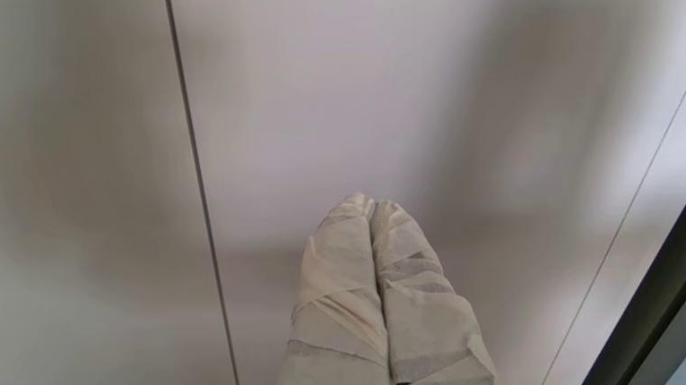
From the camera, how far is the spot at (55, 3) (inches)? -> 17.6in.
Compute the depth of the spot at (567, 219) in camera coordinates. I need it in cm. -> 67.4cm.
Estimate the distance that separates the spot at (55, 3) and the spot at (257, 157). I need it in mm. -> 209mm.
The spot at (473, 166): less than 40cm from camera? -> No.
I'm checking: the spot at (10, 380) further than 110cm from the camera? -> No.
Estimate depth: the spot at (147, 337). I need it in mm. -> 732mm.
